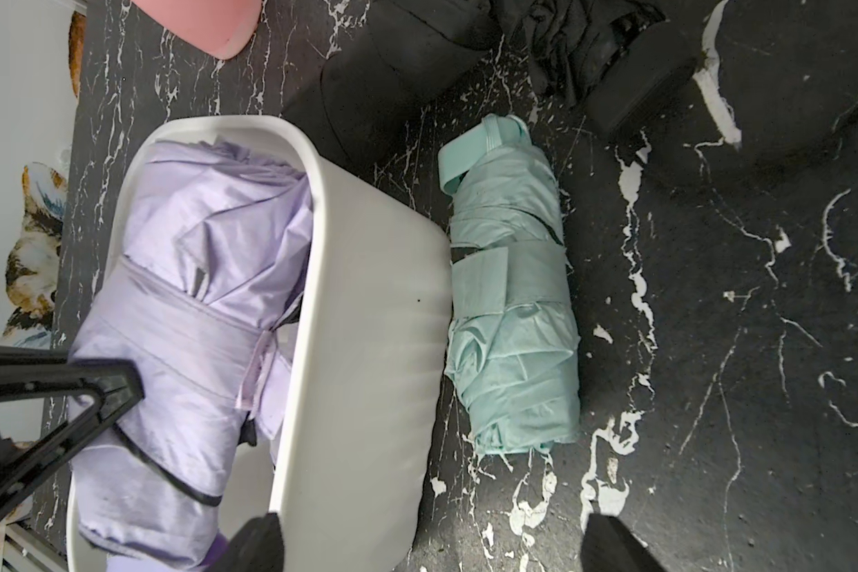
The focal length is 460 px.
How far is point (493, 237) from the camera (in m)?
0.236
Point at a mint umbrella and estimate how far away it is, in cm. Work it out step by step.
Pixel: (506, 301)
Edges: (505, 117), (514, 453)
Size in the image = sqrt((514 - 505)^2 + (453 - 117)^2) = 336 px
True size ≈ 16.4 cm
Distance from the camera = focal length * true size / size in the image = 460 * 16.4 / 336 = 22.5 cm
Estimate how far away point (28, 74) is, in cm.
64.9
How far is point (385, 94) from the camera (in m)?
0.290
